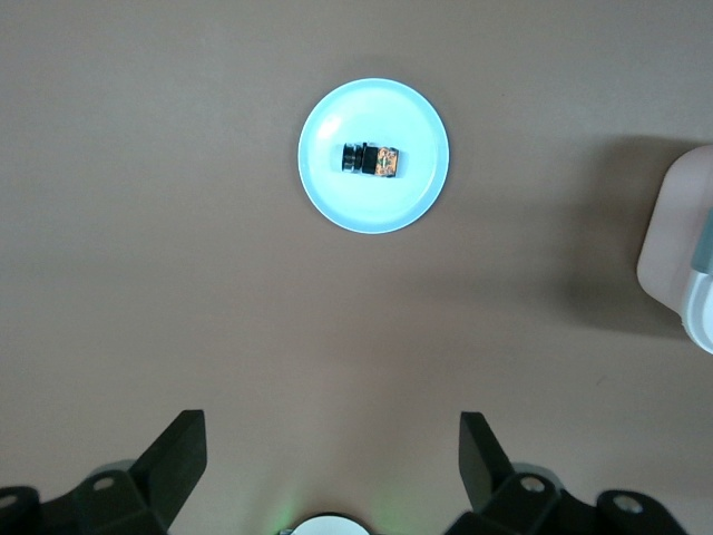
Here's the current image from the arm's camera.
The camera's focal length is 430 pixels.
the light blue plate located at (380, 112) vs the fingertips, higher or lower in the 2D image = Higher.
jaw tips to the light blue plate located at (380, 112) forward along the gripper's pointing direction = 38.4 cm.
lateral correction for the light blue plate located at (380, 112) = Right.
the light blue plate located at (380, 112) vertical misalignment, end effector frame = Up 22.5 cm.
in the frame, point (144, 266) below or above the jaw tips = Above.
